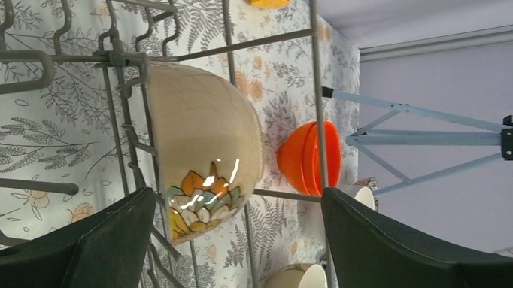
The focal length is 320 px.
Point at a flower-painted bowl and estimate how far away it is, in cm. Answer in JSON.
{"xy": [206, 125], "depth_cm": 16.4}
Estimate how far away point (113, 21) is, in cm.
26.8
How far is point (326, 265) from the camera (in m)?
0.625
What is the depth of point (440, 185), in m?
0.739
